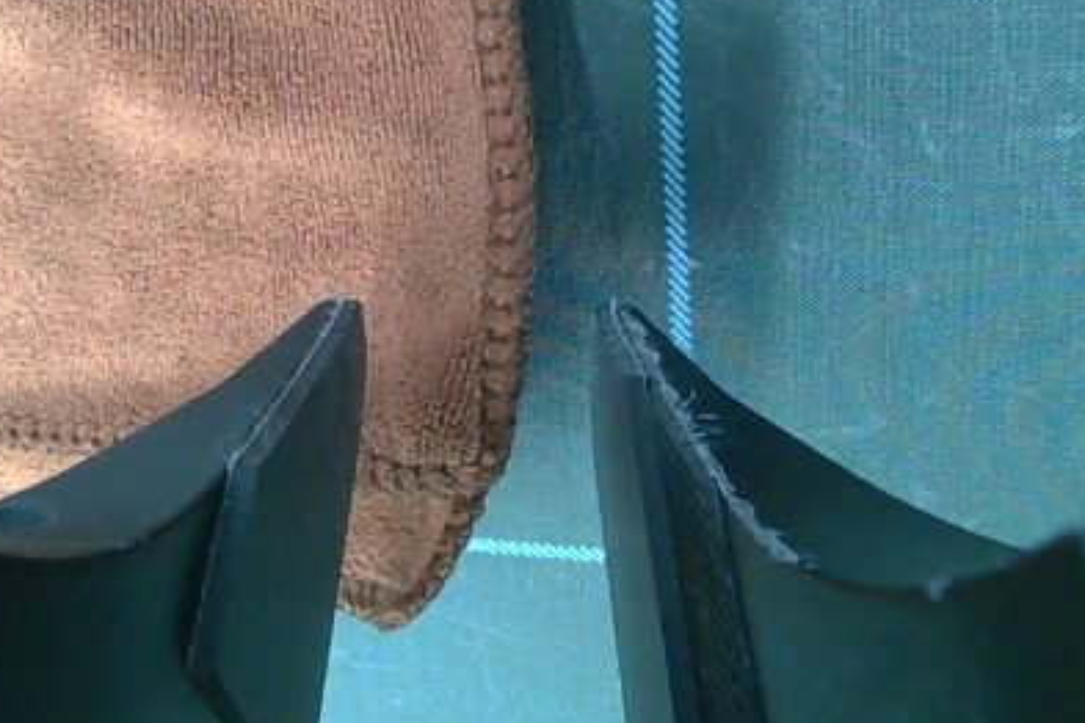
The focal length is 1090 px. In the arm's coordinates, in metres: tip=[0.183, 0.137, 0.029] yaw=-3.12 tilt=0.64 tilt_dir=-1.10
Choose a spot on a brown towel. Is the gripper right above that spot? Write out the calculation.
Brown towel: pixel (62, 26)
Going straight down, the gripper lands at: (491, 310)
Error right in the picture ≈ -0.070 m
Error up in the picture ≈ 0.038 m
Picture right, in the arm's axes = (cos(yaw), sin(yaw)) = (cos(-3.12), sin(-3.12)) = (-1.000, -0.022)
Picture up, in the arm's axes = (-sin(yaw), cos(yaw)) = (0.022, -1.000)
Move = error right × picture right + error up × picture up = -0.070 × (-1.000, -0.022) + 0.038 × (0.022, -1.000) = (0.071, -0.036) m
New position = tip + move = (0.183, 0.137) + (0.071, -0.036) = (0.254, 0.101) m
Distance to move = √(0.071² + (-0.036)²) = 0.080 m
Lined up (within 0.02 m)? 0.080 ≥ 0.02, so no
